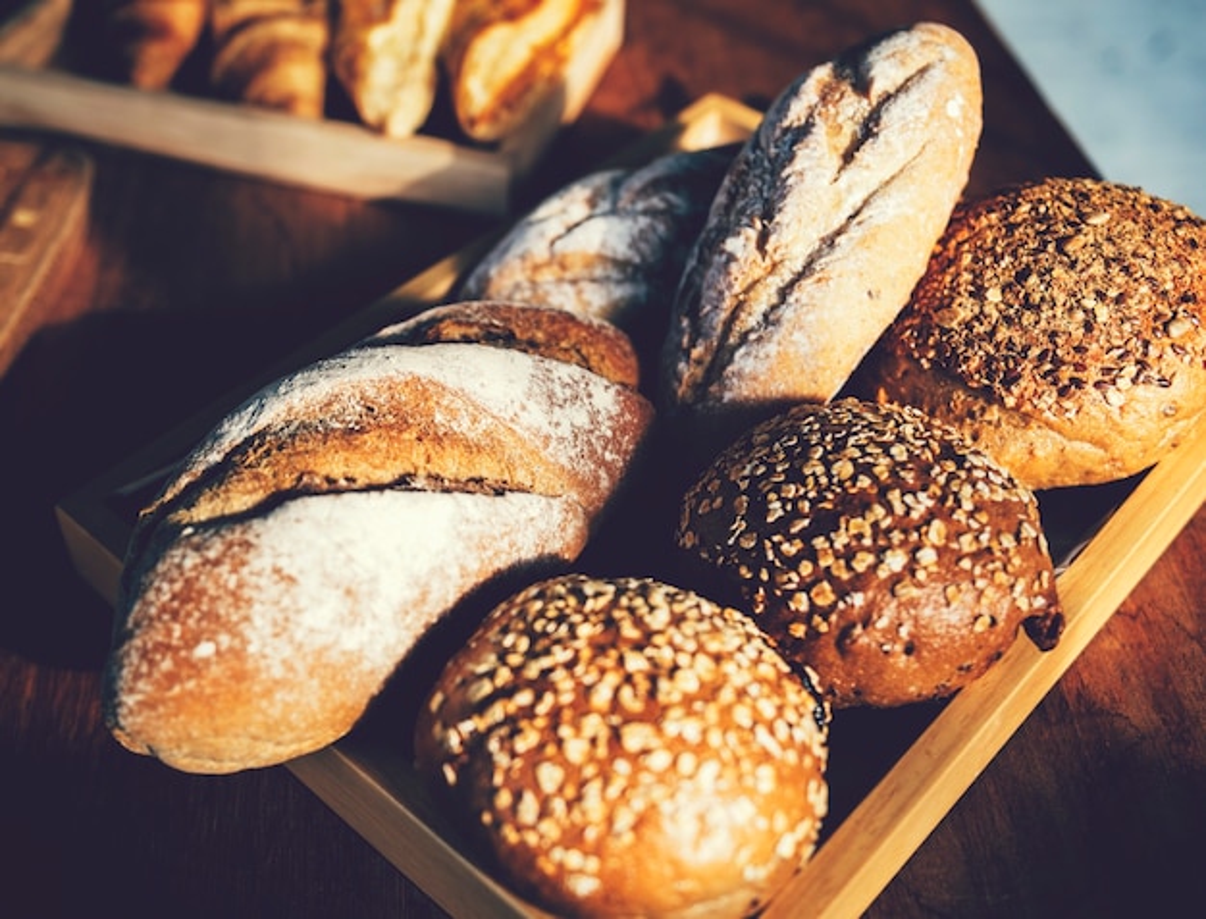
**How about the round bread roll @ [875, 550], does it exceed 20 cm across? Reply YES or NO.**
NO

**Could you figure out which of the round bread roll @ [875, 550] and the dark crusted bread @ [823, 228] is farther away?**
I think the dark crusted bread.

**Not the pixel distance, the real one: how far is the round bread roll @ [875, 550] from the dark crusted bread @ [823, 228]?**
Around 12 cm.

